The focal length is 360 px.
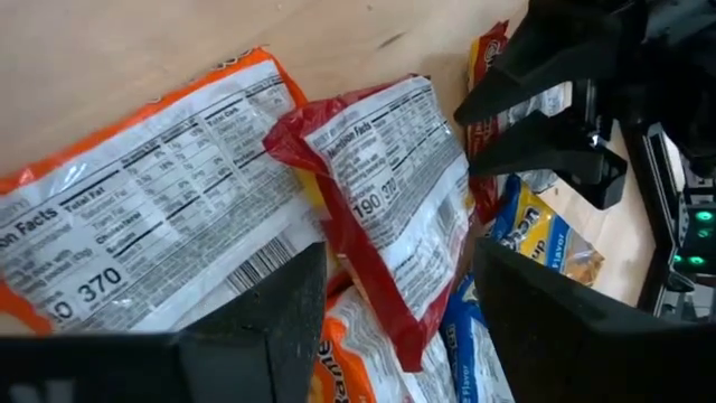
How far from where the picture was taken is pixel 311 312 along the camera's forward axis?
0.089 meters

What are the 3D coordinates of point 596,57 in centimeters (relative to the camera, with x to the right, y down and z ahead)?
(12.5, -7.6, 18.8)

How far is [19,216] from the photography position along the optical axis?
0.109m

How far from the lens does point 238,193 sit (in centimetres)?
14.3

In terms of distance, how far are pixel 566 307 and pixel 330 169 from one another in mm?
99

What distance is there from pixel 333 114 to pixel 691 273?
641mm

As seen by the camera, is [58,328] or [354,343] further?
[354,343]

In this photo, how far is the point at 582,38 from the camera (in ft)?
0.598

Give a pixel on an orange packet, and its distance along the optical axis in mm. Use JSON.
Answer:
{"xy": [145, 224], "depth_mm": 124}

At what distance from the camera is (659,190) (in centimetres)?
49.7

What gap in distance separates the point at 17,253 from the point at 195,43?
10.5 cm

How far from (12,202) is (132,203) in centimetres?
3.1

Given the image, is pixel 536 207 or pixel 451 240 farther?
pixel 536 207

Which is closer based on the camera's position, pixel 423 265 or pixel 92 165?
pixel 92 165

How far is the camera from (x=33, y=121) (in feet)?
0.410

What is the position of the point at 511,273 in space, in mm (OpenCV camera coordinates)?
(33, 15, 78)

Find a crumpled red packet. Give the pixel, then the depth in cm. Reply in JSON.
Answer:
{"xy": [385, 191], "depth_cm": 15.5}

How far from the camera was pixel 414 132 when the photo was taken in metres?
0.179

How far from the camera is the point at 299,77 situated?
7.54 inches
